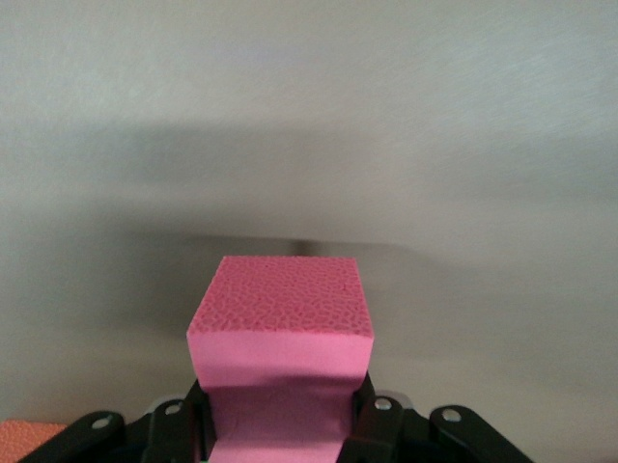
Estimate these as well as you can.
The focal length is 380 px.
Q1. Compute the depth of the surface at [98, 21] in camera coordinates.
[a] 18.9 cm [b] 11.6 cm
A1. [a]

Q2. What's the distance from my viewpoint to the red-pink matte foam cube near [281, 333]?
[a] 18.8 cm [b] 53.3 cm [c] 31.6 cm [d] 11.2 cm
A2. [d]

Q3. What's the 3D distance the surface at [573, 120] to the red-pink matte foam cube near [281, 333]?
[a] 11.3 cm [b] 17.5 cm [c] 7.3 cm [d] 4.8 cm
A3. [b]

